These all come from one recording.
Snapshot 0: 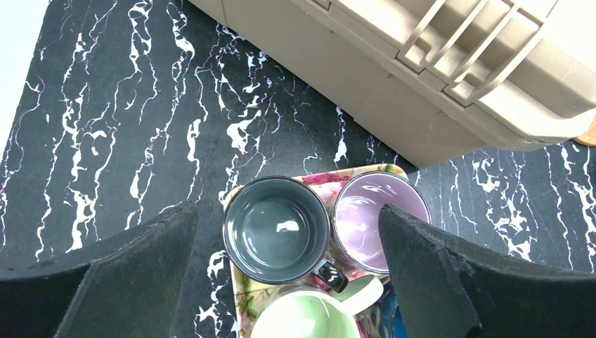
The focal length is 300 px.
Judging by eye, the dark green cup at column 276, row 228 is 0.323m from the camera.
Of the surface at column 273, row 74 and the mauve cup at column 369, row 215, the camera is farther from the surface at column 273, row 74.
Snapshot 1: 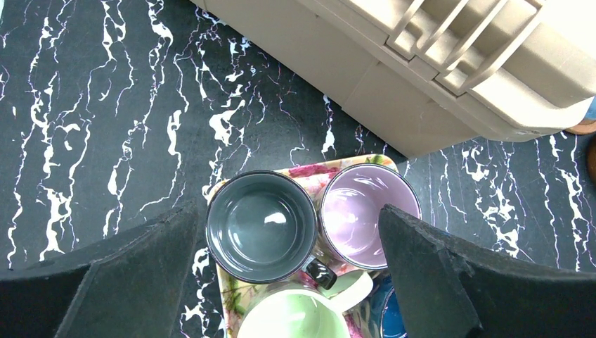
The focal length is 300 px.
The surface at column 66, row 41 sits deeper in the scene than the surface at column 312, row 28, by 0.085m.
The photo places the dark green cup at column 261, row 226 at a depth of 0.311m.
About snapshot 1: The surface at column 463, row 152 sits 0.377m from the camera.
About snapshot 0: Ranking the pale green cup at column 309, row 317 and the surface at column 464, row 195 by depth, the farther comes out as the surface at column 464, row 195.
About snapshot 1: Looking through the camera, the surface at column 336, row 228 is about 0.314m away.
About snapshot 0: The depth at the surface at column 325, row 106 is 0.383m.
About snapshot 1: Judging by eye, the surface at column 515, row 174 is 0.379m from the camera.
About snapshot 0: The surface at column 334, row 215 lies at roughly 0.260m from the camera.
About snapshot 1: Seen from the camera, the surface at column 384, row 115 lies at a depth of 0.307m.
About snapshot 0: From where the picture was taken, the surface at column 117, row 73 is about 0.369m away.
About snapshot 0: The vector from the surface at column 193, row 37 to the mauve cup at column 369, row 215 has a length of 0.309m.
